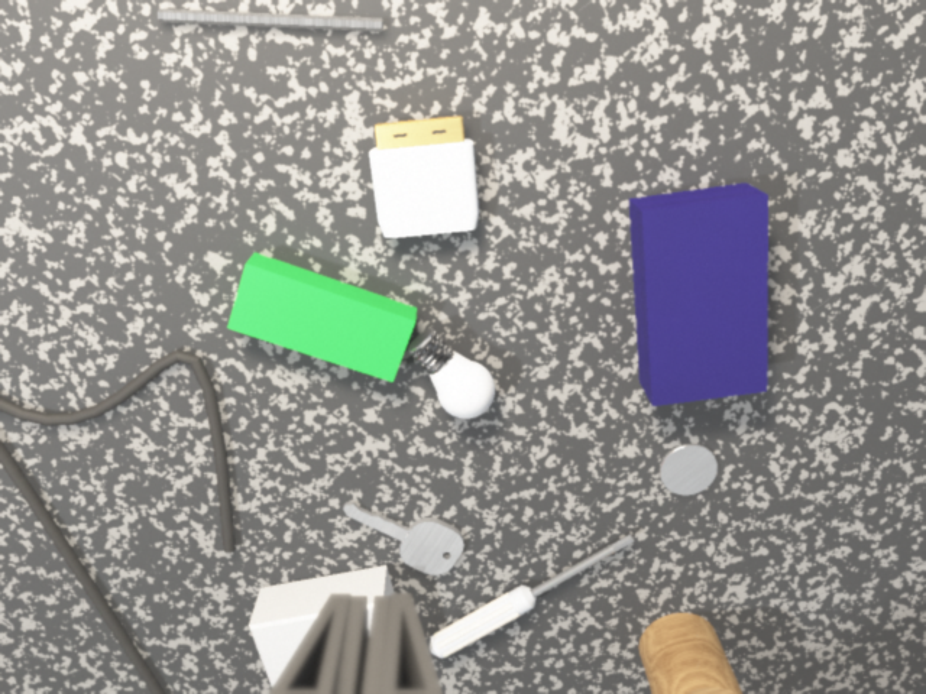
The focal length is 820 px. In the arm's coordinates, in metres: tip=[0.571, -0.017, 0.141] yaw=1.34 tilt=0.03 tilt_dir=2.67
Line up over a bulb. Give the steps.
Bulb: at (453, 376)
Spot straight below the gripper: (417, 234)
Offset right in the image ≈ 0.014 m
Offset up in the image ≈ -0.052 m
Image right, in the arm's axes = (cos(yaw), sin(yaw)) = (cos(1.34), sin(1.34)) = (0.229, 0.973)
Image up, in the arm's axes = (-sin(yaw), cos(yaw)) = (-0.973, 0.229)
Move = offset right × image right + offset up × image up = 0.014 × (0.229, 0.973) + (-0.052) × (-0.973, 0.229) = (0.054, 0.002) m
New position = tip + move = (0.571, -0.017) + (0.054, 0.002) = (0.625, -0.015) m
Length of the move = √(0.054² + 0.002²) = 0.054 m
Lined up already (within 0.02 m)? 0.054 ≥ 0.02, so no
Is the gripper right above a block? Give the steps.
Block: at (321, 317)
Spot straight below the gripper: (417, 234)
Offset right in the image ≈ -0.037 m
Offset up in the image ≈ -0.029 m
Image right, in the arm's axes = (cos(yaw), sin(yaw)) = (cos(1.34), sin(1.34)) = (0.229, 0.973)
Image up, in the arm's axes = (-sin(yaw), cos(yaw)) = (-0.973, 0.229)
Move = offset right × image right + offset up × image up = -0.037 × (0.229, 0.973) + (-0.029) × (-0.973, 0.229) = (0.020, -0.043) m
New position = tip + move = (0.571, -0.017) + (0.020, -0.043) = (0.591, -0.060) m
Length of the move = √(0.020² + (-0.043)²) = 0.047 m
Lined up (within 0.02 m)? 0.047 ≥ 0.02, so no
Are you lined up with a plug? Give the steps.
Plug: at (424, 177)
Spot straight below the gripper: (417, 234)
Offset right in the image ≈ 0.003 m
Offset up in the image ≈ 0.025 m
Image right, in the arm's axes = (cos(yaw), sin(yaw)) = (cos(1.34), sin(1.34)) = (0.229, 0.973)
Image up, in the arm's axes = (-sin(yaw), cos(yaw)) = (-0.973, 0.229)
Move = offset right × image right + offset up × image up = 0.003 × (0.229, 0.973) + 0.025 × (-0.973, 0.229) = (-0.024, 0.009) m
New position = tip + move = (0.571, -0.017) + (-0.024, 0.009) = (0.547, -0.008) m
Length of the move = √((-0.024)² + 0.009²) = 0.026 m
Lined up (within 0.02 m)? 0.026 ≥ 0.02, so no
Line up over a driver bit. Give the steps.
Driver bit: at (269, 19)
Spot straight below the gripper: (417, 234)
Offset right in the image ≈ -0.052 m
Offset up in the image ≈ 0.079 m
Image right, in the arm's axes = (cos(yaw), sin(yaw)) = (cos(1.34), sin(1.34)) = (0.229, 0.973)
Image up, in the arm's axes = (-sin(yaw), cos(yaw)) = (-0.973, 0.229)
Move = offset right × image right + offset up × image up = -0.052 × (0.229, 0.973) + 0.079 × (-0.973, 0.229) = (-0.089, -0.033) m
New position = tip + move = (0.571, -0.017) + (-0.089, -0.033) = (0.482, -0.050) m
Length of the move = √((-0.089)² + (-0.033)²) = 0.095 m
Lined up already (within 0.02 m)? 0.095 ≥ 0.02, so no
